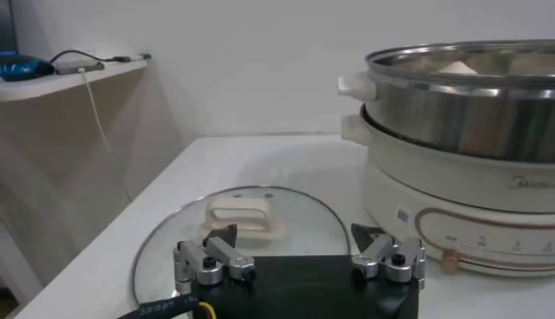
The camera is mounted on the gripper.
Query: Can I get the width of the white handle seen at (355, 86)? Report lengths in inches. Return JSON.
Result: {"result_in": 1.7}
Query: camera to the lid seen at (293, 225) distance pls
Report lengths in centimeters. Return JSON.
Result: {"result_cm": 41.7}
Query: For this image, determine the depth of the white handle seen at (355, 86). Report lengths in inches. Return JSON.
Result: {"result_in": 13.6}
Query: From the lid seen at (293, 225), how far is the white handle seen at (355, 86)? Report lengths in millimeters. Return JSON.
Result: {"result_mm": 211}
